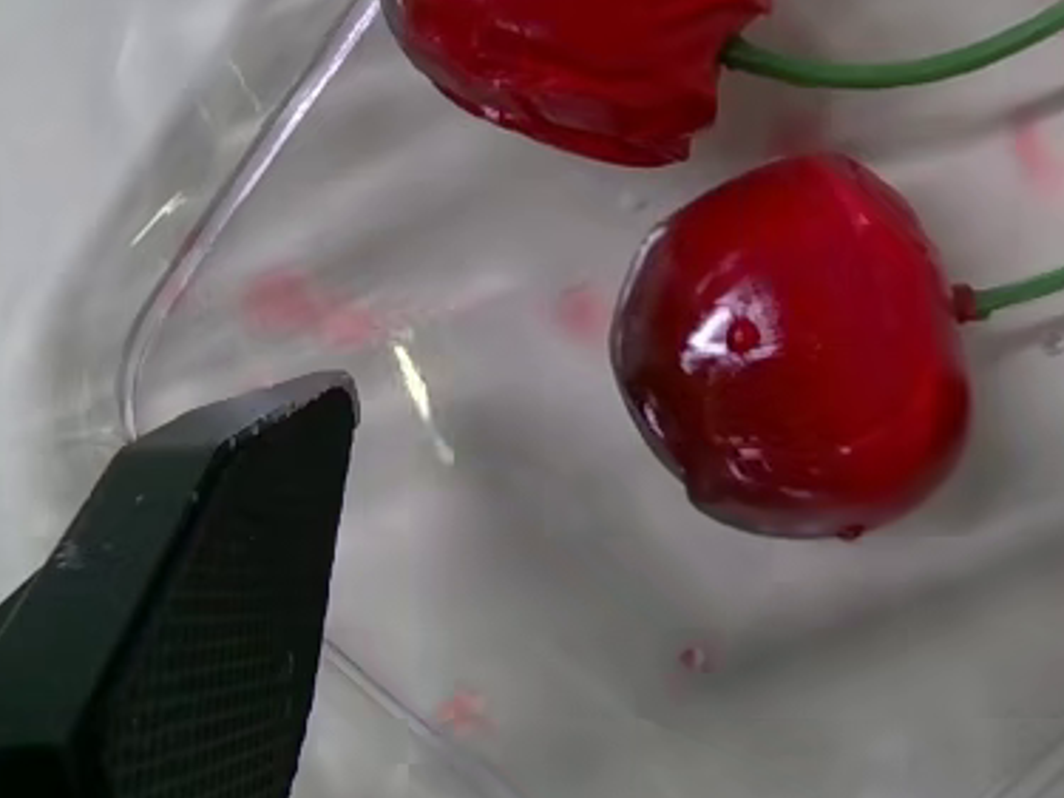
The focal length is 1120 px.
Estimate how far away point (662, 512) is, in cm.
11.7
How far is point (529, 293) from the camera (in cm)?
11.6
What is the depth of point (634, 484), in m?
0.117
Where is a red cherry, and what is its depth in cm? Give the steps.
Pixel: (784, 336)
Edge pixels: (712, 190), (878, 523)
Size in pixels = sqrt((878 - 712)^2 + (523 - 190)^2) = 372 px
Real size: about 3.3 cm
Depth = focal length * real size / size in pixels = 1120 * 3.3 / 372 = 9.9 cm
